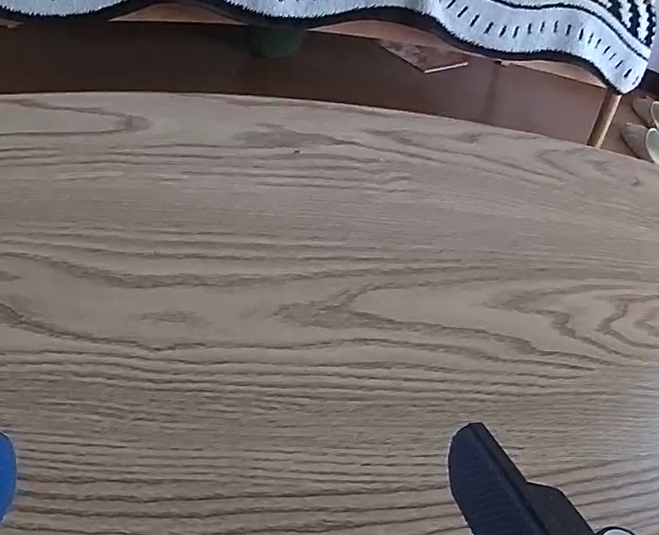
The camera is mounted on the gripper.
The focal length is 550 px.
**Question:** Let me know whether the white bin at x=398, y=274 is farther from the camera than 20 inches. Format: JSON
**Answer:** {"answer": null}

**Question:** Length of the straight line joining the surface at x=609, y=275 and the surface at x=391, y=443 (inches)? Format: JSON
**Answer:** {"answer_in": 8.3}

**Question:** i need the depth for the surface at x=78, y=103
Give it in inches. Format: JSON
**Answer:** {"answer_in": 14.0}

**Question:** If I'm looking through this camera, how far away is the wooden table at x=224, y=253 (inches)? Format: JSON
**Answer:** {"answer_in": 11.1}

